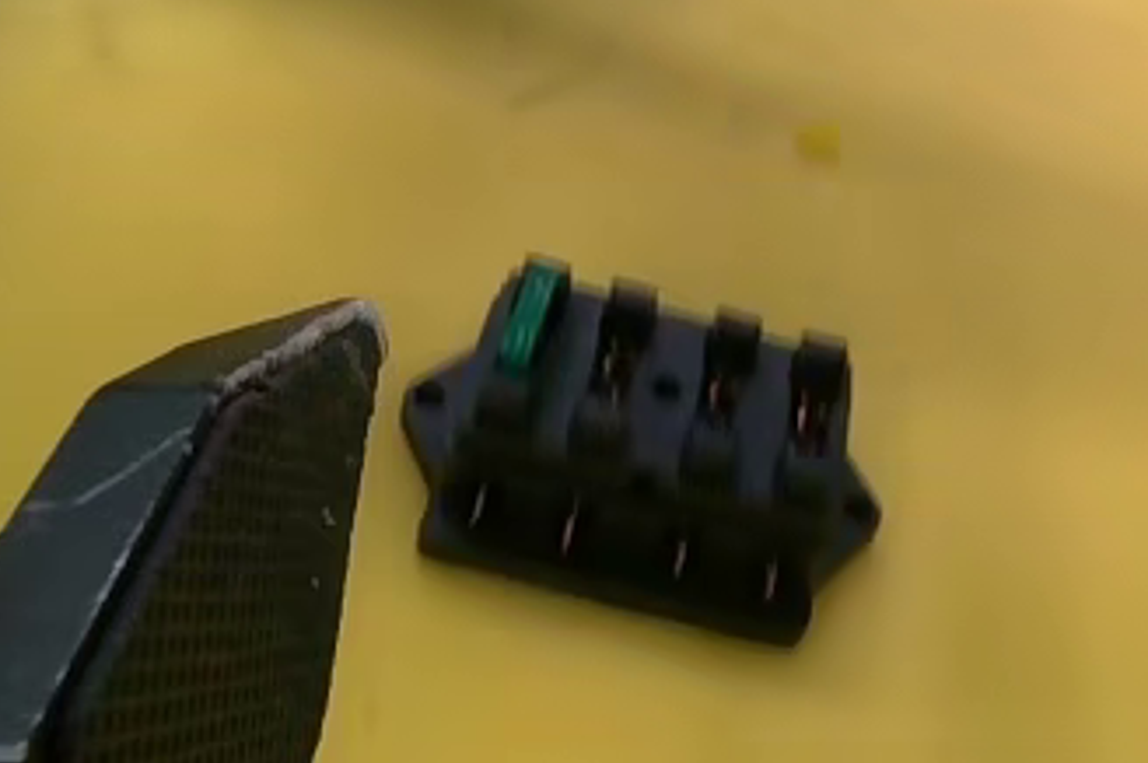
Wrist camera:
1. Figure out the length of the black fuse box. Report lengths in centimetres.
8.2
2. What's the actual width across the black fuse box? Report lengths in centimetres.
4.7
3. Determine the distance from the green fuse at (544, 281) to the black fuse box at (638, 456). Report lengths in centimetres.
3.2
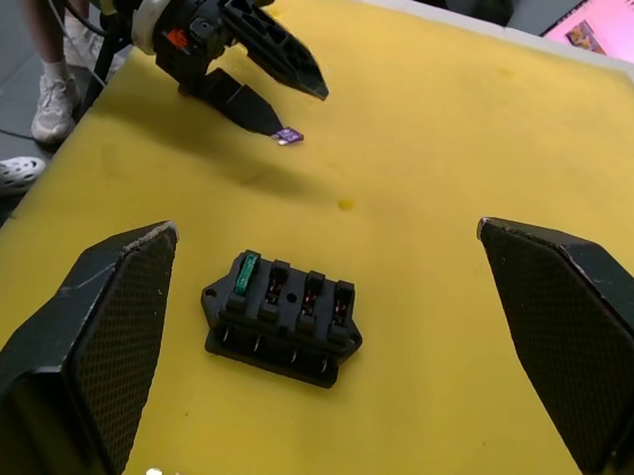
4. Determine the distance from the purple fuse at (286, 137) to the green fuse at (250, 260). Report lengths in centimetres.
13.9
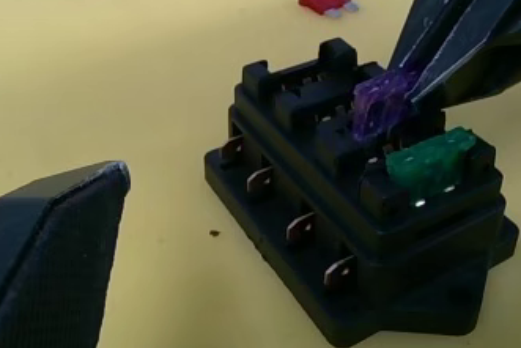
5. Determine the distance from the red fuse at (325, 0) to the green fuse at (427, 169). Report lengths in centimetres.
14.1
